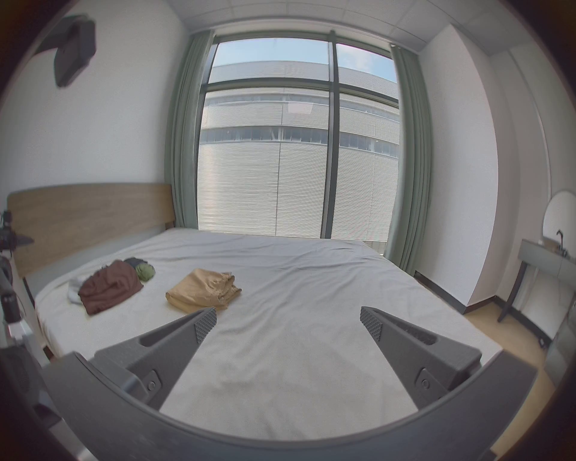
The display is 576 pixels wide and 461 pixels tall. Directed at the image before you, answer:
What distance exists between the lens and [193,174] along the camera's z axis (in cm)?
137.9

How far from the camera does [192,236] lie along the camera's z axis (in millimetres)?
1244

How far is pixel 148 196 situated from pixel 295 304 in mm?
1476

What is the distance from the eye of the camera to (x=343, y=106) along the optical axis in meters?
1.28

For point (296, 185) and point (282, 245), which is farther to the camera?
point (296, 185)

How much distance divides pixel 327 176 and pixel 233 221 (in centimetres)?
106.9

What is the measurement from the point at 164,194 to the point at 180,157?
0.40 meters

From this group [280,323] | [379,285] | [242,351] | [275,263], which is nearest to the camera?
[242,351]

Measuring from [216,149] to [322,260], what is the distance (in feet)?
4.88

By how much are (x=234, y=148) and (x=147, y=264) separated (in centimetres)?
131.3

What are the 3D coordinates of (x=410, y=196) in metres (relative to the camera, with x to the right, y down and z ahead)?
(1.258, -0.348, 1.313)

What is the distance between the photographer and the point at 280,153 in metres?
1.46

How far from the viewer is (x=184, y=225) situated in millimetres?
1452

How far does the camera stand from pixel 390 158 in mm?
1365

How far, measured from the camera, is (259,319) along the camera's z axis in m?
0.46

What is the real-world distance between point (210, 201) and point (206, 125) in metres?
0.85

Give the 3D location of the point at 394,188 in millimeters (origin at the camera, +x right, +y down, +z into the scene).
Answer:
(1136, -445, 1423)

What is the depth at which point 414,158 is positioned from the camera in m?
1.23

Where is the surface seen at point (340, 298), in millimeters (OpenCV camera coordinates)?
(219, 279, 589)

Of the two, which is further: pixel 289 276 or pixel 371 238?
pixel 371 238

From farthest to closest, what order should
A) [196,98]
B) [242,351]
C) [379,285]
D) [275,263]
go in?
[196,98] → [275,263] → [379,285] → [242,351]

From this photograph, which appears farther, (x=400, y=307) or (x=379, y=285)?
(x=379, y=285)

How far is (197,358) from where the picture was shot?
0.29 meters
